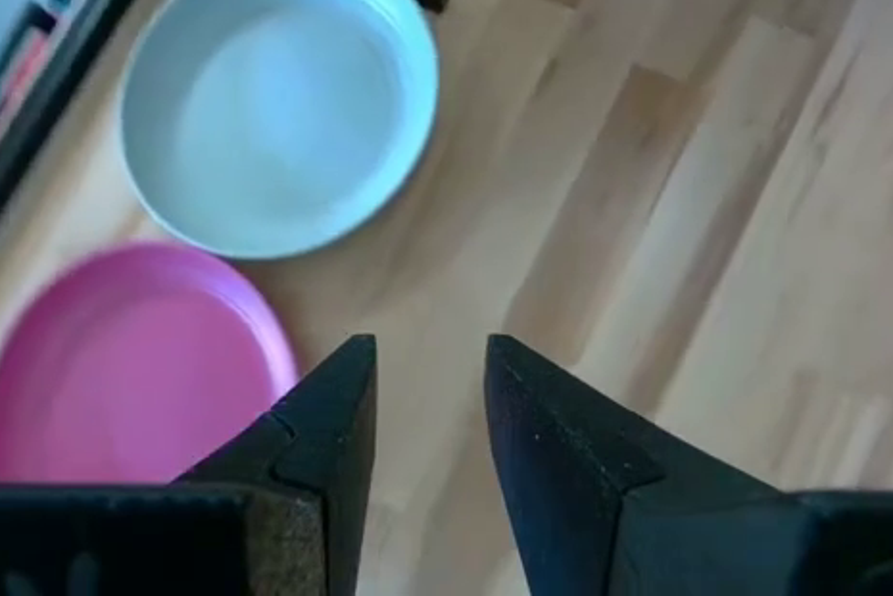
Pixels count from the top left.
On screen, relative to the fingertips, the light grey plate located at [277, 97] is higher.
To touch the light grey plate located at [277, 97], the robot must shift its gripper 77 mm to the left, 16 mm up and 300 mm forward.
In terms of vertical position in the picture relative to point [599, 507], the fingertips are further up.
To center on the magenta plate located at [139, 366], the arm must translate left.
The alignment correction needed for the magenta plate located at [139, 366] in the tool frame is 155 mm to the left and 131 mm down.
